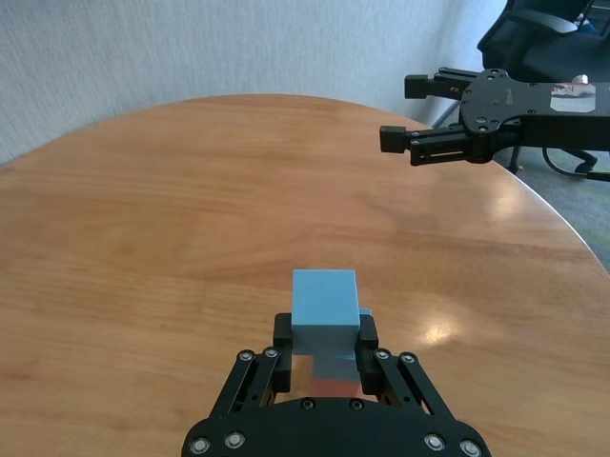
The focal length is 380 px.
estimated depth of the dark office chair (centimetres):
113.5
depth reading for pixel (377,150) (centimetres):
40.9
